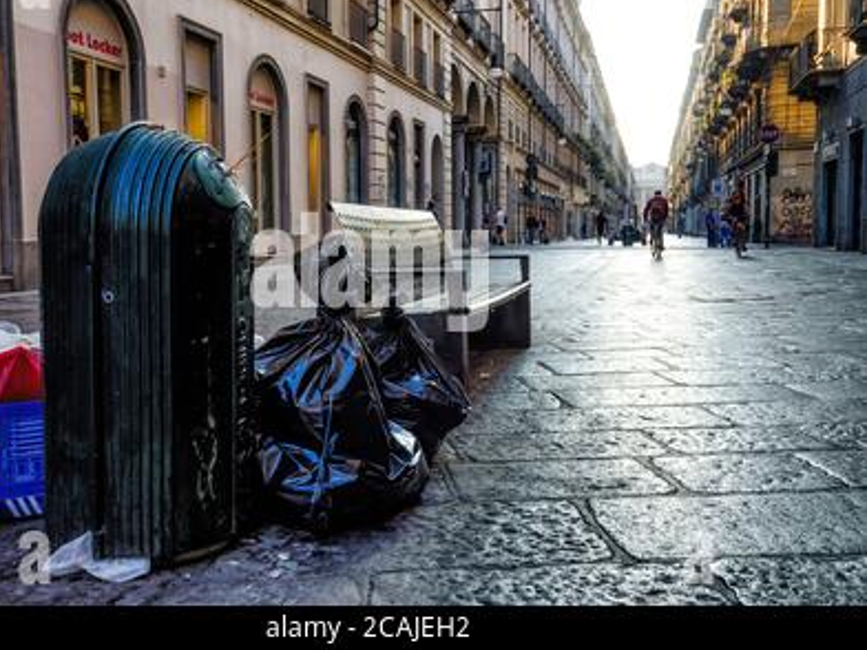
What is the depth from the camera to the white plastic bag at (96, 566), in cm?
213.7
